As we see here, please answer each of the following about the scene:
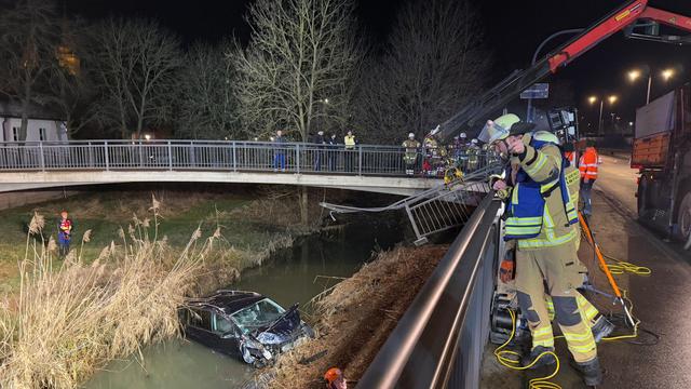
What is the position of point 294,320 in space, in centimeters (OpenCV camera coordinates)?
(-109, 266, 881)

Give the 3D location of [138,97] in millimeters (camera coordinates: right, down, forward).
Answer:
(-15024, -7022, 30234)

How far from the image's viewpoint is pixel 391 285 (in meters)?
8.05

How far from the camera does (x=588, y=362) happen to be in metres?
3.08

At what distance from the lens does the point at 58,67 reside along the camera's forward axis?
24.6 meters

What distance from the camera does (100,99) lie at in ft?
96.2

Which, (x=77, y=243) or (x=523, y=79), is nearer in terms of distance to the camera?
(x=523, y=79)

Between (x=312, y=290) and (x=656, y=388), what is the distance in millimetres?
10653

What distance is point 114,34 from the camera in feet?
92.7

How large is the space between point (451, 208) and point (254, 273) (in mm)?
7015

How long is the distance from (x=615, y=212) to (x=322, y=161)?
9.36m

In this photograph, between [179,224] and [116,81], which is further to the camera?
[116,81]

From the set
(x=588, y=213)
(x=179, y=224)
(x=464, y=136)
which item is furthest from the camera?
(x=179, y=224)

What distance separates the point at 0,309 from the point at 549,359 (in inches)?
405

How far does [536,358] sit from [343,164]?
12.3 m

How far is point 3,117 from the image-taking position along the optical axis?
24.8 metres

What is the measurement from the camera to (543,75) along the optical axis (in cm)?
1162

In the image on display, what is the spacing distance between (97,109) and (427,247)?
92.4 feet

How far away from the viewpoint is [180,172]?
16.1 meters

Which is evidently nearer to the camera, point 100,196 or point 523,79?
point 523,79

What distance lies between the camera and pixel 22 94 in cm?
2470

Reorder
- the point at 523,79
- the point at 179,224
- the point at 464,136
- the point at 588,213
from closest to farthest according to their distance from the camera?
1. the point at 588,213
2. the point at 523,79
3. the point at 464,136
4. the point at 179,224

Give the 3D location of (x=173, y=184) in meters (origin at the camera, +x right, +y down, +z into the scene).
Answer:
(-9.46, -0.56, 22.86)
